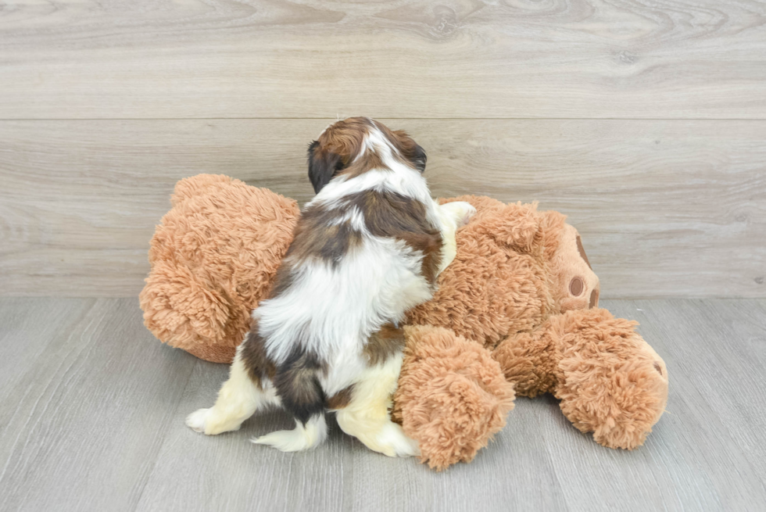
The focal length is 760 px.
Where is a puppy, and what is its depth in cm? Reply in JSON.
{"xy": [343, 295], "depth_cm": 55.2}
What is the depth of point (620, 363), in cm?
59.8
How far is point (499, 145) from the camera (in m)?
0.722
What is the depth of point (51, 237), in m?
0.767
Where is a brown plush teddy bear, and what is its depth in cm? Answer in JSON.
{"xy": [449, 334], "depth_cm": 61.6}
